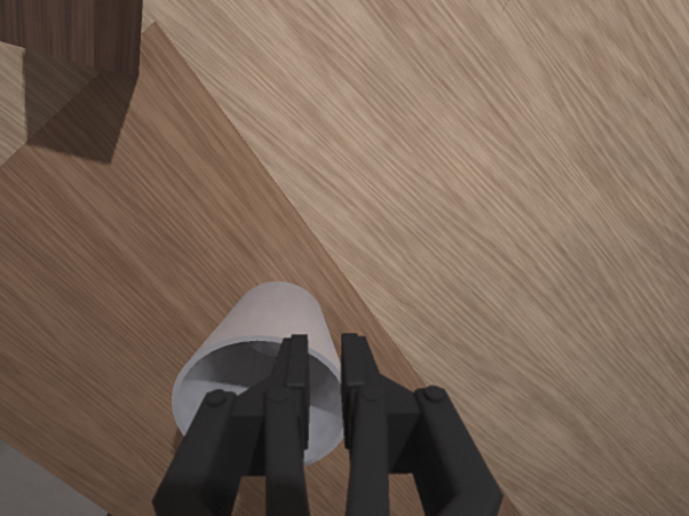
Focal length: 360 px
> Work out how the tool tip must move in its own frame to touch the block.
106 mm to the left, 106 mm up, 89 mm forward
> Tell me the gap between the fingertips and the cup.
Approx. 155 mm
> How far does the hand have to reach forward to get level with the point at (618, 335)?
Approx. 131 mm
> In the photo, does the point at (618, 335) appear to the left of the hand? Yes or no?
No
> What translation of the gripper, in its own frame, lands the fingertips on the point at (111, 450)?
182 mm to the left, 195 mm down, 123 mm forward
